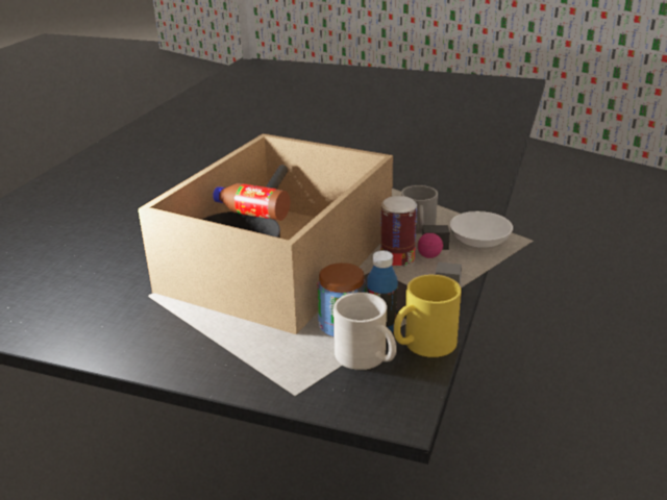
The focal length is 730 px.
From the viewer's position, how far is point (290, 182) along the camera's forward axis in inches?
61.43

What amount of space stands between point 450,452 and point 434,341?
1019 millimetres

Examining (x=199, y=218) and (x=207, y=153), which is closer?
(x=199, y=218)

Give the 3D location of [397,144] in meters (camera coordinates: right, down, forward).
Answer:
(0.172, -0.284, 1.949)

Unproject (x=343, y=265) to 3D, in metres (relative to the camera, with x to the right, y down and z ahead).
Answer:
(0.016, 0.025, 1.195)

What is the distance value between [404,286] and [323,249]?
0.179 metres

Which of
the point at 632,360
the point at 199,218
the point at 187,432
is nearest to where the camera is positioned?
the point at 199,218

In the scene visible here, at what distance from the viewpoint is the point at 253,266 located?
3.858ft

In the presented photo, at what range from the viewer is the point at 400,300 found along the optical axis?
50.04 inches

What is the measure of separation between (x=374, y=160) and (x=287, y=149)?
0.660ft

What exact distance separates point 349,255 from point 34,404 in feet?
4.596

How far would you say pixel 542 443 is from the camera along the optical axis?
6.769ft

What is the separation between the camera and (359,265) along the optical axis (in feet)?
4.555

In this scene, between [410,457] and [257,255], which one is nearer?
[410,457]

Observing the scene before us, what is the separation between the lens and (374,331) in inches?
43.00

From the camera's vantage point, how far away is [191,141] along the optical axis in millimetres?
2001

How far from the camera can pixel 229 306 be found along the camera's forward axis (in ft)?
4.087
